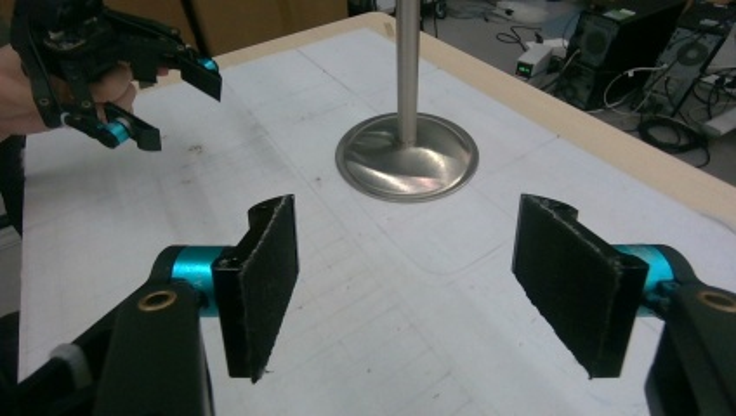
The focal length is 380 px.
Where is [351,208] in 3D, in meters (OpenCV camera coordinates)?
(-0.015, 0.001, 0.346)

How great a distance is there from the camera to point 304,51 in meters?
0.584

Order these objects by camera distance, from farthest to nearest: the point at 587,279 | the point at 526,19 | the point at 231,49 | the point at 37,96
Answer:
1. the point at 526,19
2. the point at 231,49
3. the point at 37,96
4. the point at 587,279

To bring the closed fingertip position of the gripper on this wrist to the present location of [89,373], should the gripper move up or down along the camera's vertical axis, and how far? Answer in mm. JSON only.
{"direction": "down", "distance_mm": 20}

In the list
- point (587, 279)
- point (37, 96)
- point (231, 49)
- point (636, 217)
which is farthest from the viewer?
point (231, 49)

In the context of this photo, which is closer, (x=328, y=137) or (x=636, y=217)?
(x=636, y=217)

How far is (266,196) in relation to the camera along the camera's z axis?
0.363 metres

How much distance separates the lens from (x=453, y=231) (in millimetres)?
321

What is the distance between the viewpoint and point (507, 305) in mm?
270

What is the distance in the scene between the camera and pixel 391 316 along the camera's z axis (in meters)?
0.269

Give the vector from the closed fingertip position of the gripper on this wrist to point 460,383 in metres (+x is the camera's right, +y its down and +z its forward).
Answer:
(0.049, 0.104, 0.122)

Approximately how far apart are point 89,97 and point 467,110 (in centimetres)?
36.7

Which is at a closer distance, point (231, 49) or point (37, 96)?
point (37, 96)

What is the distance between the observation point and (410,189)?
354 mm

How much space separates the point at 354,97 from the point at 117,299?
0.336 meters

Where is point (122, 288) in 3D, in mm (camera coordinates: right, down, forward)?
(-195, 65, 298)

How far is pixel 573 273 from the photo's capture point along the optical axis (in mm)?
79

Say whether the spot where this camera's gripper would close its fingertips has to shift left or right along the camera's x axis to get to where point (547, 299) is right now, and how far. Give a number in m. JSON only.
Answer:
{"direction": "right", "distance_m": 0.034}

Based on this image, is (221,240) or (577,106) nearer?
(221,240)

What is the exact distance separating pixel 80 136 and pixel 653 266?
562mm

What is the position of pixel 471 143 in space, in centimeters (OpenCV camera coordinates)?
(11.0, -6.8, 39.8)

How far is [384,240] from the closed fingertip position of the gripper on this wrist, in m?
0.207

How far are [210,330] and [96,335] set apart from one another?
8.98 inches

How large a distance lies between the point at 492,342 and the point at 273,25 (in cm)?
189.5

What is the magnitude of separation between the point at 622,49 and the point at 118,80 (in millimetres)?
1662

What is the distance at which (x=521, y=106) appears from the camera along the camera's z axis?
464mm

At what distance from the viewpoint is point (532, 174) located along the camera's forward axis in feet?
1.202
